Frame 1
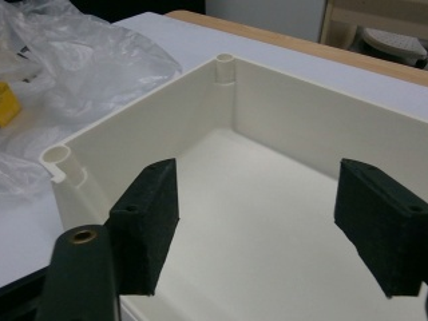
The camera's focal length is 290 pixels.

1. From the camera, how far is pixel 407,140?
The distance between the camera and pixel 407,140 comes out to 20.6 cm.
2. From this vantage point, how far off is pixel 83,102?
From where the picture was taken, pixel 83,102 is about 35.1 cm away.
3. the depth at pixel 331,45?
The image puts pixel 331,45 at a depth of 151.3 cm.
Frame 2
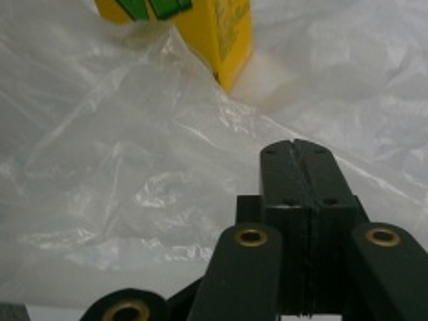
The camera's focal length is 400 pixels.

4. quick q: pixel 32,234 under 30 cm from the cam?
Yep
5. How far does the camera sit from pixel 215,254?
The range from the camera to pixel 215,254 is 6.8 cm.
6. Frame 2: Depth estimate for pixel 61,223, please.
The camera is separated from pixel 61,223 by 16.7 cm.
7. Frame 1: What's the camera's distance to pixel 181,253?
The camera sees pixel 181,253 at a depth of 21.9 cm.
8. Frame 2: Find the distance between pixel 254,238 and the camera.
The depth of pixel 254,238 is 7.4 cm.
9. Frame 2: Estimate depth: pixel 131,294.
Pixel 131,294 lies at roughly 6.3 cm from the camera.
